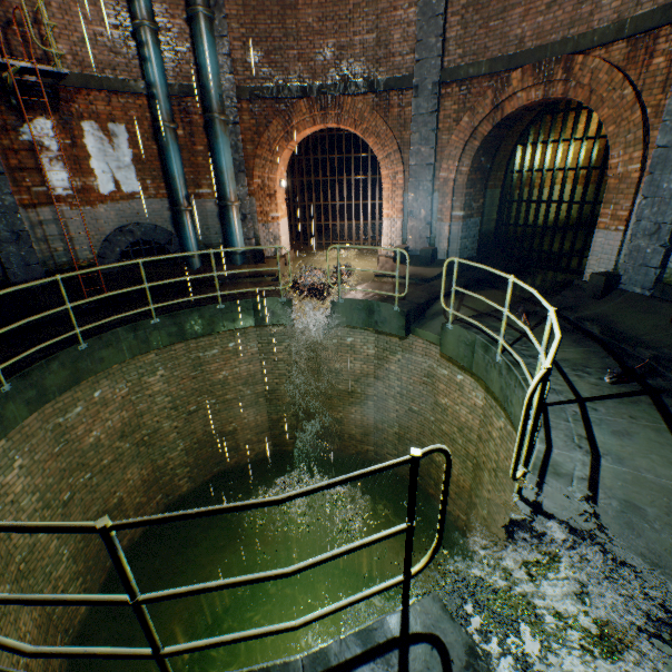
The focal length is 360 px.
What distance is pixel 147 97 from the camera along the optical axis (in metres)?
9.30

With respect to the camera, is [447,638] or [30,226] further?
[30,226]

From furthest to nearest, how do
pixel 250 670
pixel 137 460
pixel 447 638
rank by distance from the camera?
pixel 137 460, pixel 447 638, pixel 250 670

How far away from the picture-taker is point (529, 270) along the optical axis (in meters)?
11.1

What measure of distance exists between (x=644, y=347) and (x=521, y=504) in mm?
3975

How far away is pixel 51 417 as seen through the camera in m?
6.42

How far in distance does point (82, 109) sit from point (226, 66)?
3.65 meters

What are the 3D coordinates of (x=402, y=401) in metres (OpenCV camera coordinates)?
(1.69, 1.66, 8.96)

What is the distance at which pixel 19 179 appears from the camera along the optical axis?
8.15m

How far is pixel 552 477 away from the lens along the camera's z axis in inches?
125

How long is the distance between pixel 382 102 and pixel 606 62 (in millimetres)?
5069

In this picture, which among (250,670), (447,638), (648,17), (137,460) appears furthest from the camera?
(137,460)

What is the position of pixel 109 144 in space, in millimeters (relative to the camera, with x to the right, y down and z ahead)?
(-5680, -4819, 9167)

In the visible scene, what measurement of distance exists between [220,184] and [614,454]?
10.6 metres

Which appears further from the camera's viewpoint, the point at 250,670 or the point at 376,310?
the point at 376,310

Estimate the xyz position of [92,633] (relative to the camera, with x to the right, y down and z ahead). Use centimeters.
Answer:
(-483, 592, 710)

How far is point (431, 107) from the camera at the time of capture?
357 inches

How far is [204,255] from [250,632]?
34.8 feet

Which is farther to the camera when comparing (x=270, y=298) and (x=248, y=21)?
(x=248, y=21)

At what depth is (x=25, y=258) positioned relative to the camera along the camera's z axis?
8.31 m

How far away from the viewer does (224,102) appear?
31.6 ft

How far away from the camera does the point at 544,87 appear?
7549 millimetres

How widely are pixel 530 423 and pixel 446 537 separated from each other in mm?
7588
